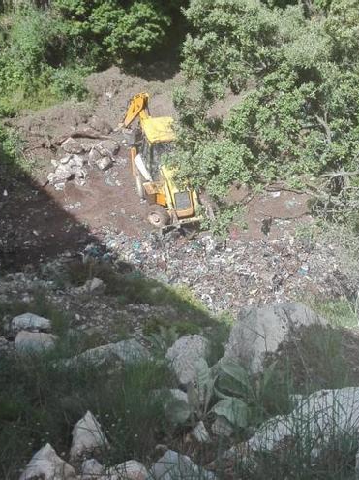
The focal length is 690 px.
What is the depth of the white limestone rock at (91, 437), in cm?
325.6
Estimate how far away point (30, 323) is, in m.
6.59
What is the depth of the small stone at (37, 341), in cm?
547.3
